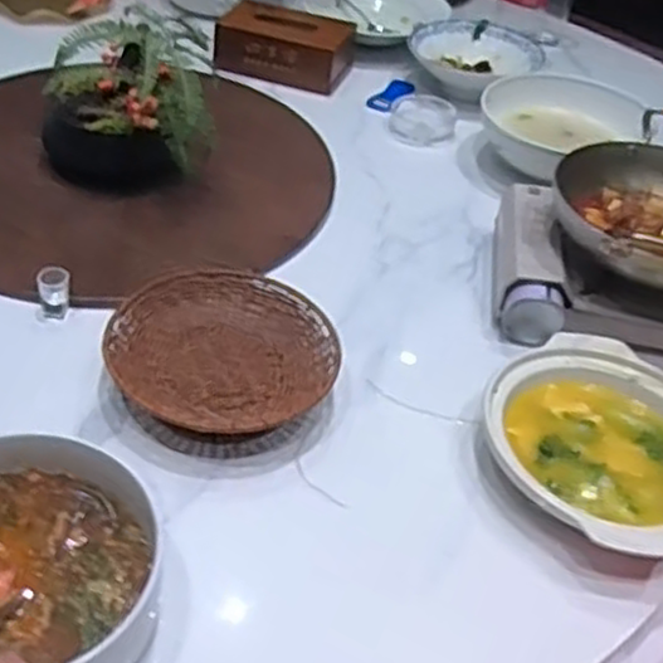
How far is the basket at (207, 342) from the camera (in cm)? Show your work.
Endpoints: (101, 351), (342, 351)
True span: about 26.0 cm
Span in the image = 342 - 101 = 241 px
Focal length: about 880 px
Distance = focal length * true span / span in the image = 880 * 26.0 / 241 = 94.9 cm
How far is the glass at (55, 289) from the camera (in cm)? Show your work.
Endpoints: (53, 265), (53, 319)
True span: about 6.3 cm
Span in the image = 319 - 265 = 54 px
Distance = focal length * true span / span in the image = 880 * 6.3 / 54 = 102.7 cm
